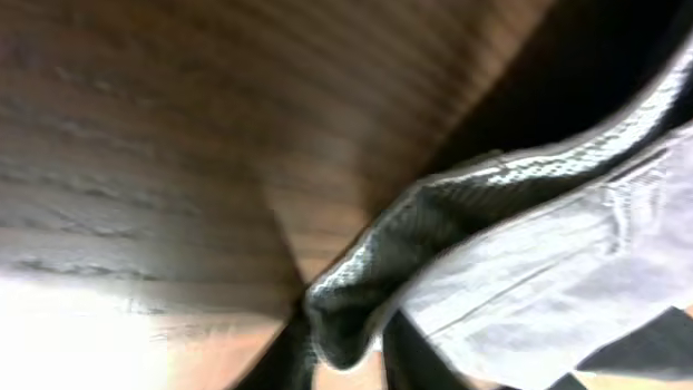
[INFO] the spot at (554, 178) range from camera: 8 centimeters
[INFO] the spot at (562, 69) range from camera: 7 centimeters
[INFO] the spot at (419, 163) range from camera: 7 centimeters
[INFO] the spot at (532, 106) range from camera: 8 centimeters
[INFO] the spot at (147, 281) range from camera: 6 centimeters
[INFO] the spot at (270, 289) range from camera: 8 centimeters
